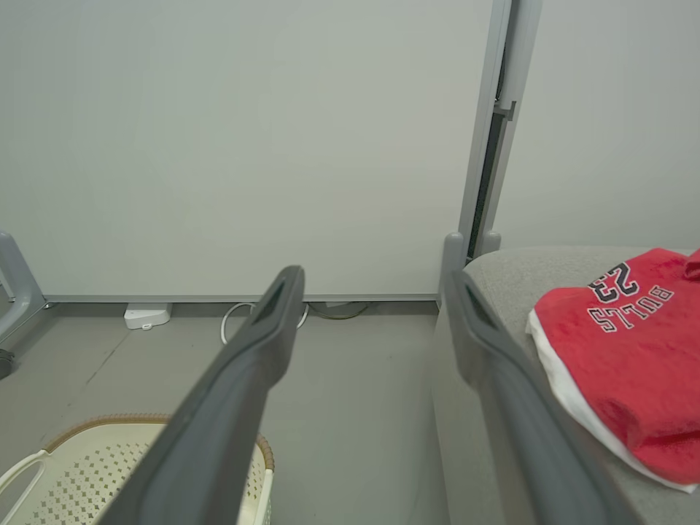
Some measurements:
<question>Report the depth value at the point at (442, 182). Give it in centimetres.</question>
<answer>67.8 cm or so.</answer>
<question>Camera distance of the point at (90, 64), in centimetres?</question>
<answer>Around 58.9 cm.</answer>
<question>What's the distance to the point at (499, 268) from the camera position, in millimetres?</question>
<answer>Around 436 mm.</answer>
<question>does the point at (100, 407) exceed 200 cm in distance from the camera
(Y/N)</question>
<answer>N.</answer>
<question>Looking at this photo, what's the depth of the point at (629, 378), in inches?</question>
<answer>8.2 in from the camera.</answer>
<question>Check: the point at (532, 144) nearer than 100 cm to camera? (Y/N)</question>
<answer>Y.</answer>
